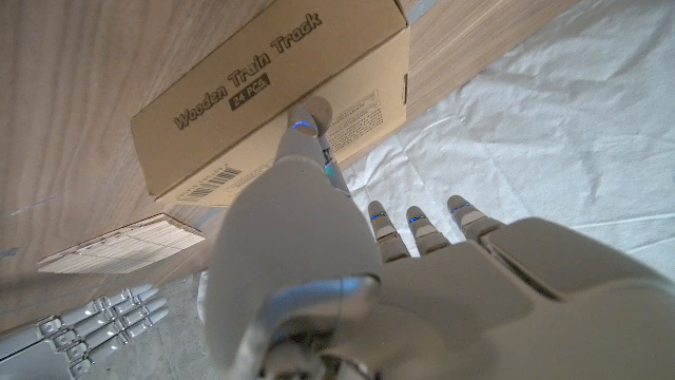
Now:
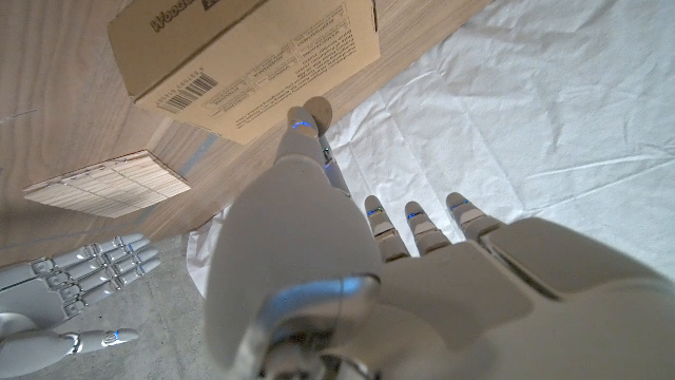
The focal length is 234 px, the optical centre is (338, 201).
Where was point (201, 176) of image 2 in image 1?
[216, 225]
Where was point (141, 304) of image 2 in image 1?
[150, 352]
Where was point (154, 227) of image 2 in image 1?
[165, 273]
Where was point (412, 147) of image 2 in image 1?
[433, 192]
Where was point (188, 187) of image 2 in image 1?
[202, 238]
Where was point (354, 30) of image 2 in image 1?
[384, 107]
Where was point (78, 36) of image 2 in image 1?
[100, 132]
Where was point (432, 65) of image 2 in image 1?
[451, 111]
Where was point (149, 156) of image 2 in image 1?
[165, 219]
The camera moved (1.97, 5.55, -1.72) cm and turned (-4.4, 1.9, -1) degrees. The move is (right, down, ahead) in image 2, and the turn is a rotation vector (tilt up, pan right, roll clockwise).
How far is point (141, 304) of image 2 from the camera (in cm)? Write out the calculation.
In image 1: (150, 352)
Lens distortion: small, but non-square pixels can throw off triangulation
Estimated depth ≈ 70.7 cm
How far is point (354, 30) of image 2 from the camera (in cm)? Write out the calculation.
In image 1: (384, 107)
Lens distortion: small, but non-square pixels can throw off triangulation
Estimated depth ≈ 21.7 cm
